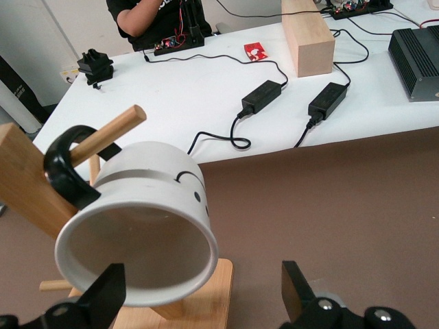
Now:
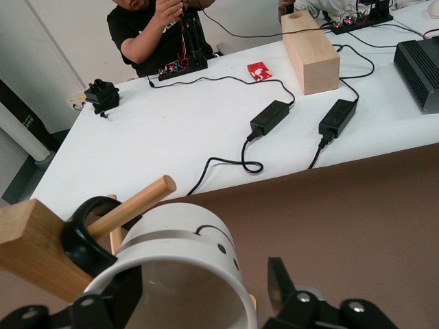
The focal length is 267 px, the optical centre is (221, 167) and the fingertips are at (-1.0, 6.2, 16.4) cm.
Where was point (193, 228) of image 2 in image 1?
[174, 173]
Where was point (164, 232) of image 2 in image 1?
[144, 171]
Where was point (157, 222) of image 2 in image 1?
[138, 160]
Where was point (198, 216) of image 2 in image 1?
[179, 161]
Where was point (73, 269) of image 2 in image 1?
[48, 195]
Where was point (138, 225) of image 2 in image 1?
[118, 159]
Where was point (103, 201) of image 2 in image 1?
[84, 131]
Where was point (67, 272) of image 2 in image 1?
[43, 198]
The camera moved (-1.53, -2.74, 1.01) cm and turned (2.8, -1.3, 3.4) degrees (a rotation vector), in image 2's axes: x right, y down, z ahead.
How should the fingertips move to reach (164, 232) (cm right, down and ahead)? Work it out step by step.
In image 1: (144, 171)
Lens distortion: small
Without the rotation = (144, 171) rotated by (-2.8, 1.3, -3.4) degrees = (151, 188)
Parallax in y = 188 - 232 = -44 px
Pixels from centre = 188 - 167 = 21 px
Depth = (focal length * move down - pixels from centre * move ahead) / parallax = (267 * (-2.74) - 21 * 1.01) / (-44) = (-731.58 - 21.21) / (-44) = -752.79 / (-44) = 17.1 cm
Right of the camera = (x - centre x) * depth / focal length = (164 - 221) * 17.1 / 267 = -3.7 cm
Down from the camera = (y - centre y) * depth / focal length = (232 - 167) * 17.1 / 267 = 4.2 cm
Offset = (right, down, depth) - fingertips = (-3.7, 4.2, 17.1) - (-1.0, 6.2, 16.4) = (-2.7, -2.0, 0.7) cm
Between the fingers? no
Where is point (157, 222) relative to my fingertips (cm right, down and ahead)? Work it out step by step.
In image 1: (138, 160)
Lens distortion: small
Without the rotation = (138, 160) rotated by (-2.8, 1.3, -3.4) degrees = (145, 178)
Parallax in y = 178 - 222 = -44 px
Pixels from centre = 178 - 167 = 11 px
Depth = (focal length * move down - pixels from centre * move ahead) / parallax = (267 * (-2.74) - 11 * 1.01) / (-44) = (-731.58 - 11.11) / (-44) = -742.69 / (-44) = 16.9 cm
Right of the camera = (x - centre x) * depth / focal length = (157 - 221) * 16.9 / 267 = -4.1 cm
Down from the camera = (y - centre y) * depth / focal length = (222 - 167) * 16.9 / 267 = 3.5 cm
Offset = (right, down, depth) - fingertips = (-4.1, 3.5, 16.9) - (-1.0, 6.2, 16.4) = (-3.1, -2.7, 0.5) cm
Between the fingers? no
